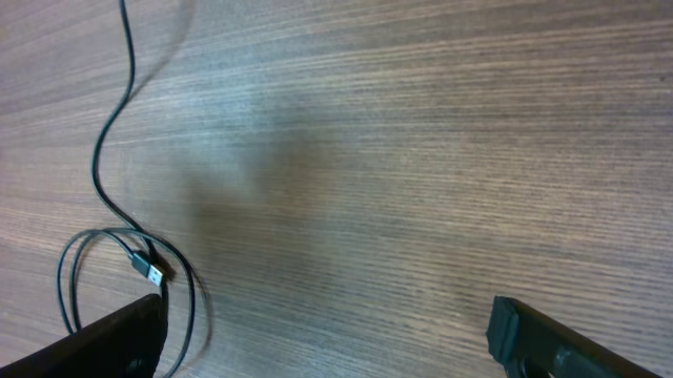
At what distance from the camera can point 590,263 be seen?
0.469ft

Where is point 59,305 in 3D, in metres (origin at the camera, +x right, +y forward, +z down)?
(-0.242, 0.298, 0.104)

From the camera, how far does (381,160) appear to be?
0.595 ft

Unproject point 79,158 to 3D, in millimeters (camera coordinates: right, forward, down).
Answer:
(-219, 291, -26)

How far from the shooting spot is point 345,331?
18.8 centimetres

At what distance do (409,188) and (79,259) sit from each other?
0.941 ft

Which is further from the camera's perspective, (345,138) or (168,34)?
(168,34)

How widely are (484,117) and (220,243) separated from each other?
0.572 feet

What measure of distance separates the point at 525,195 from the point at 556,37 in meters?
0.071

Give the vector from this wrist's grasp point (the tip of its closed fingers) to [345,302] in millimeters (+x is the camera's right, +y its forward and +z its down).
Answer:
(7, 93, 29)

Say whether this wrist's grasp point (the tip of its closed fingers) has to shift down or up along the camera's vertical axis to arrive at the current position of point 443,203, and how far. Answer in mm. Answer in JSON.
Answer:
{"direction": "up", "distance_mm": 27}

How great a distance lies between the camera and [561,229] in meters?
0.147

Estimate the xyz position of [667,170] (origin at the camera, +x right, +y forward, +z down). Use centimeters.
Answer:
(13.2, 13.4, -0.7)

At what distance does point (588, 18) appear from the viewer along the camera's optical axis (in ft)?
0.475

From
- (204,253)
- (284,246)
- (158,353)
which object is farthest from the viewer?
(204,253)

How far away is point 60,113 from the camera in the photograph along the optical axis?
0.304 meters

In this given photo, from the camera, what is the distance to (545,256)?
0.491 feet

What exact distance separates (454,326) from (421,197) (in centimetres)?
6.4

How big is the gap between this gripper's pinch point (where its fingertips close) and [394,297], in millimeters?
91

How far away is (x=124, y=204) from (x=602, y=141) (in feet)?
1.000

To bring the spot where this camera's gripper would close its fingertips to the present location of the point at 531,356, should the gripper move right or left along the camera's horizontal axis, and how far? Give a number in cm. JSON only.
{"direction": "right", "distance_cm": 4.6}

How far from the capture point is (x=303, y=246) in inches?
7.85

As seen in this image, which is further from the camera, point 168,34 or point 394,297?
point 168,34

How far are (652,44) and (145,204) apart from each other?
303 mm

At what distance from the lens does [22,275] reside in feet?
1.067

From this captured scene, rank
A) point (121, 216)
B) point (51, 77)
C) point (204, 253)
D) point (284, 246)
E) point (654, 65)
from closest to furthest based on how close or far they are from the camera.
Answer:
point (654, 65), point (284, 246), point (204, 253), point (121, 216), point (51, 77)

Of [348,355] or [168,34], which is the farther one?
[168,34]
